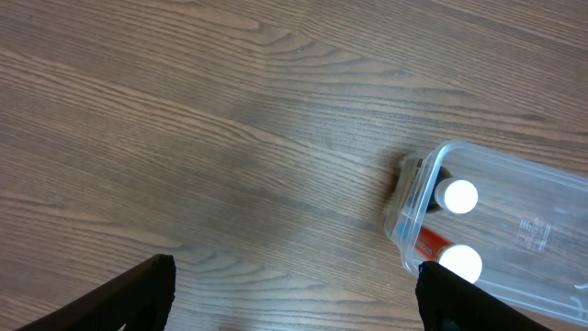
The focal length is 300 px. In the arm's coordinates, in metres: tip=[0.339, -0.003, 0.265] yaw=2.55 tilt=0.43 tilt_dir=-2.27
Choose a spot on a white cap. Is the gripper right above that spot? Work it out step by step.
White cap: at (456, 192)
Where the gripper would land: (283, 187)
Offset right in the picture ≈ 0.148 m
Offset up in the picture ≈ 0.008 m
Picture right, in the arm's axes = (cos(yaw), sin(yaw)) = (cos(2.55), sin(2.55)) = (-0.830, 0.558)
Picture up, in the arm's axes = (-sin(yaw), cos(yaw)) = (-0.558, -0.830)
Move = offset right * picture right + offset up * picture up = 0.148 * (-0.830, 0.558) + 0.008 * (-0.558, -0.830) = (-0.127, 0.076) m
Goal = tip + move = (0.339, -0.003) + (-0.127, 0.076) = (0.212, 0.073) m
Distance to move = sqrt((-0.127)^2 + 0.076^2) = 0.148 m
Lined up (within 0.02 m)? 0.148 >= 0.02, so no
